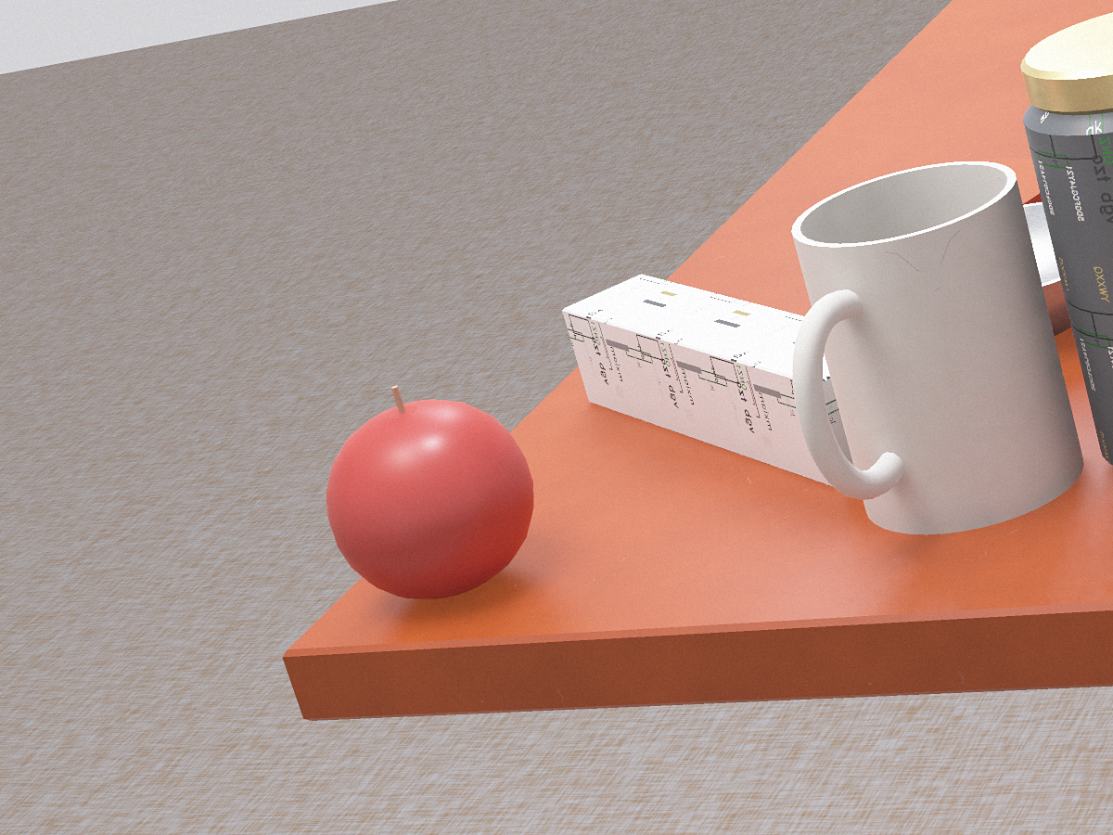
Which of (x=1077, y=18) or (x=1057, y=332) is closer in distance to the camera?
(x=1057, y=332)

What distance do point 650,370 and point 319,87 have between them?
4734 millimetres

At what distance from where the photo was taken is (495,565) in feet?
3.452

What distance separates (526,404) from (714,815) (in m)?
1.215

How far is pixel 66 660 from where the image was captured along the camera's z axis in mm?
3272

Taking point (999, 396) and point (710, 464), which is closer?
point (999, 396)

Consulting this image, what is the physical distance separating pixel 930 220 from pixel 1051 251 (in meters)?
0.177

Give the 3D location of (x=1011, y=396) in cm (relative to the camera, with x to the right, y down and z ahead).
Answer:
(15.4, -0.7, 98.3)

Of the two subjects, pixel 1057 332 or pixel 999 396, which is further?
pixel 1057 332

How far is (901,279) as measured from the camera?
38.00 inches

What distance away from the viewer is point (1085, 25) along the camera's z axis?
985mm

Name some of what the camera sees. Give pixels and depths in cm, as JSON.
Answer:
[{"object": "box", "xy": [698, 367], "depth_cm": 112.2}]

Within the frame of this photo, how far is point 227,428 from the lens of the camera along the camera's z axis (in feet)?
12.808

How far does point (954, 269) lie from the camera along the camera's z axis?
0.964 metres

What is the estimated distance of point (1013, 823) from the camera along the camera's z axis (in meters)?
2.343

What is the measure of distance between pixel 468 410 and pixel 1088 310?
0.753 feet

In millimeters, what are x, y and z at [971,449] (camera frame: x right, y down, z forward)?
(141, 11, 985)

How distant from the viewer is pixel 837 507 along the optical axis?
104.7cm
